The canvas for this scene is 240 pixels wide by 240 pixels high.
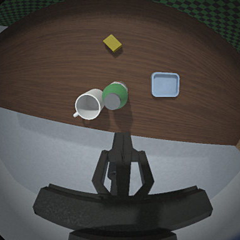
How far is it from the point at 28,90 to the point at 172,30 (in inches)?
23.62

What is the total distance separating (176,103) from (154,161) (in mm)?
1158

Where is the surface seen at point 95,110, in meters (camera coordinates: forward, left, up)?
(0.340, 0.079, 0.031)

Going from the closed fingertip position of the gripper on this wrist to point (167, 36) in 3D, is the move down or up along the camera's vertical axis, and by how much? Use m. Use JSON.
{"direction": "up", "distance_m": 0.288}

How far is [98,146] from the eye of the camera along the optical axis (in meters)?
1.214

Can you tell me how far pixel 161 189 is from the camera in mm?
1618

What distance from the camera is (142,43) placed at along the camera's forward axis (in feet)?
0.842

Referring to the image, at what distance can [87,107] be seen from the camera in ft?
1.095

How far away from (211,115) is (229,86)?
167 millimetres

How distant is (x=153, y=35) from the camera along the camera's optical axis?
0.790 feet

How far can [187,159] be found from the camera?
4.145 ft

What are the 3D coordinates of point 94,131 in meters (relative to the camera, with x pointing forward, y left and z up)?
(1.125, 0.282, -0.118)

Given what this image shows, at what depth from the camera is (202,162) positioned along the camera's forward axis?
1.304 m

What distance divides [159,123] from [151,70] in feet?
0.613

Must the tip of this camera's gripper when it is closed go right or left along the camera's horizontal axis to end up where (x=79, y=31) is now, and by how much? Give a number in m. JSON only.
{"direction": "left", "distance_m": 0.142}

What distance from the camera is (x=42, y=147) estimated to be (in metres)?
1.327

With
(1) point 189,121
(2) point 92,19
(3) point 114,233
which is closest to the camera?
(3) point 114,233

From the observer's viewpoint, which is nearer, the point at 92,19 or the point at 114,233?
the point at 114,233

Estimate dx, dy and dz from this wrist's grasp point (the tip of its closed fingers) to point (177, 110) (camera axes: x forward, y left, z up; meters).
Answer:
(0.185, -0.198, 0.057)

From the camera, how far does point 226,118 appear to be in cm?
33.1

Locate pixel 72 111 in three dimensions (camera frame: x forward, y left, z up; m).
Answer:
(0.363, 0.174, 0.033)

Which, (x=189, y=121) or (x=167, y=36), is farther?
(x=189, y=121)

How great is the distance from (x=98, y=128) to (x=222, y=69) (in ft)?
1.853

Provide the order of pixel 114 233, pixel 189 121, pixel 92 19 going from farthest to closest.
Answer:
pixel 189 121 → pixel 92 19 → pixel 114 233

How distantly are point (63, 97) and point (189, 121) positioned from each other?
0.483m

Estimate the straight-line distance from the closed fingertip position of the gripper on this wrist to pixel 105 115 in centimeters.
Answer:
22.0
